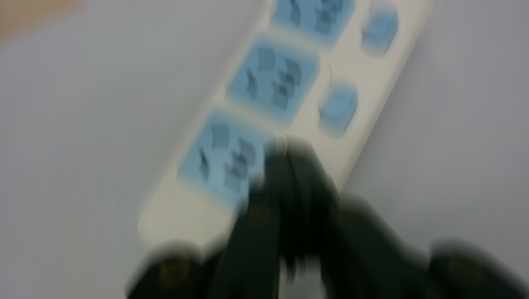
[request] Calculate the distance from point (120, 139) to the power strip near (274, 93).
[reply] 0.102 meters
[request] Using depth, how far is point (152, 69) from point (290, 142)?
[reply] 0.109 meters
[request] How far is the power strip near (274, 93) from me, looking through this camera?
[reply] 0.121 meters
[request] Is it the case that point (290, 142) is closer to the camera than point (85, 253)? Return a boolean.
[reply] true
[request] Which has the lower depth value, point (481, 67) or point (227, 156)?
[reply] point (227, 156)
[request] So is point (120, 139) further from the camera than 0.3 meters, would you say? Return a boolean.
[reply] false
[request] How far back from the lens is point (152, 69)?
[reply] 0.170 meters
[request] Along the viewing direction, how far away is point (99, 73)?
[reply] 0.176 meters
